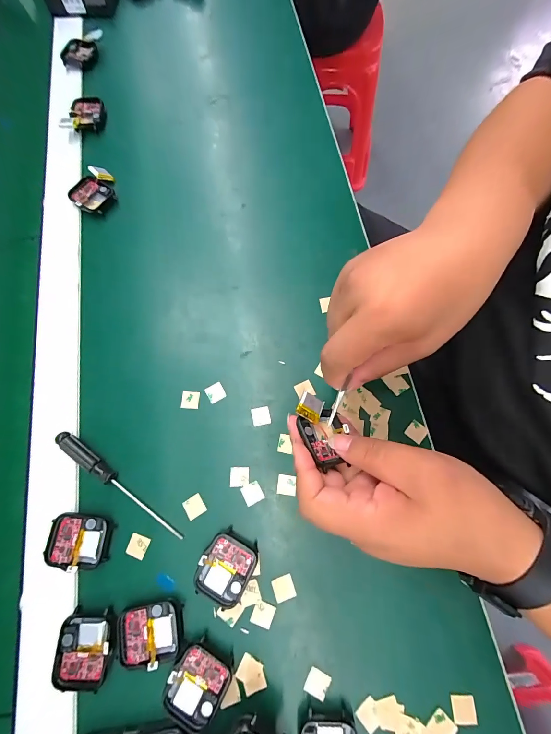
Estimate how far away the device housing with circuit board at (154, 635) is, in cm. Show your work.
Endpoints: (150, 603), (150, 671)
Physical size ≈ 4.9 cm
Size in pixels = 671 - 603 = 68 px
Focal length ≈ 300 px
Distance from the camera = focal length * physical size / size in pixels = 300 * 4.9 / 68 = 21.6 cm
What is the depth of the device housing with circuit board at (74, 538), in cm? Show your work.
Endpoints: (47, 541), (110, 541)
Physical size ≈ 4.9 cm
Size in pixels = 110 - 47 = 63 px
Distance from the camera = focal length * physical size / size in pixels = 300 * 4.9 / 63 = 23.3 cm
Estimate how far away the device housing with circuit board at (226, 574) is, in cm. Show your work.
Endpoints: (244, 540), (207, 597)
Physical size ≈ 5.1 cm
Size in pixels = sqrt((244 - 207)^2 + (597 - 540)^2) = 68 px
Distance from the camera = focal length * physical size / size in pixels = 300 * 5.1 / 68 = 22.5 cm
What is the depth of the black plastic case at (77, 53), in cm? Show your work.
Endpoints: (60, 55), (98, 55)
Physical size ≈ 5.1 cm
Size in pixels = 98 - 60 = 38 px
Distance from the camera = focal length * physical size / size in pixels = 300 * 5.1 / 38 = 40.3 cm
